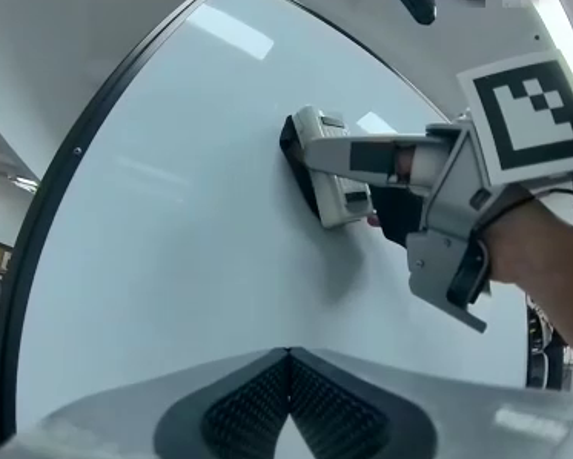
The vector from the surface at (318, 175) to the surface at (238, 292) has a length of 4.3 in.
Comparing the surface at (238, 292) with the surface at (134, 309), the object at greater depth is the surface at (238, 292).
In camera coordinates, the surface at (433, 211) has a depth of 4.6 in.
